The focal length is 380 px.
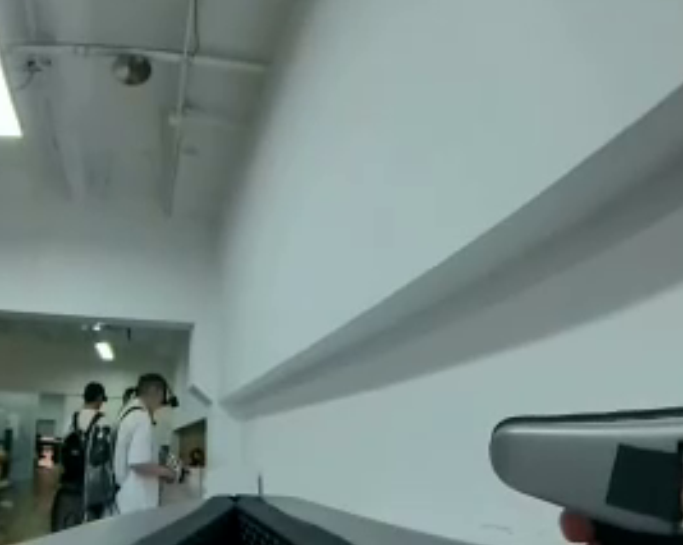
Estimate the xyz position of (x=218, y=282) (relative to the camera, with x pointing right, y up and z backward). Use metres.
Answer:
(-0.980, -0.075, -2.997)

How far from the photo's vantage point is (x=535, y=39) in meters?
0.55

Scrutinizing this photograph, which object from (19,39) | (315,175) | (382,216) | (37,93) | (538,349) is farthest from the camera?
(37,93)

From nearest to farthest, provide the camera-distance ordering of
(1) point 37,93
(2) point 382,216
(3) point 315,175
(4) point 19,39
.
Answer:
(2) point 382,216 < (3) point 315,175 < (4) point 19,39 < (1) point 37,93

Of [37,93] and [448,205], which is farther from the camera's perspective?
[37,93]

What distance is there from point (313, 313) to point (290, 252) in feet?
1.12

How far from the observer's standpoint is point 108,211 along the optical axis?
2.83 m

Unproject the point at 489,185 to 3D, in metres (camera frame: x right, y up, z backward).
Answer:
(0.242, 0.140, -0.634)

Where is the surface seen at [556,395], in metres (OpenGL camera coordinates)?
(0.385, -0.205, -0.654)

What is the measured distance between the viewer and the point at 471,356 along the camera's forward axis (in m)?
0.84

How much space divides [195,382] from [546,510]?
254.1cm

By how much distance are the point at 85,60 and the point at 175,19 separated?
0.56 meters

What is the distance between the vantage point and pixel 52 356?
3857 millimetres

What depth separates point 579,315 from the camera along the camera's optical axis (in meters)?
0.64

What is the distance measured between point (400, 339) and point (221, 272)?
217.0 cm

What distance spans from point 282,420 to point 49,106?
7.959ft

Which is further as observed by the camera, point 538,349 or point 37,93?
point 37,93

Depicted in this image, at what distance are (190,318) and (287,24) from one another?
2.14m

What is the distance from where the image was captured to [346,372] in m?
1.33

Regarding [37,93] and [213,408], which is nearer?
[37,93]

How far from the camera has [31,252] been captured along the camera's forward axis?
7.864 ft

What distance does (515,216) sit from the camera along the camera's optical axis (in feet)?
1.98

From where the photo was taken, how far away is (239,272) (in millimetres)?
2289
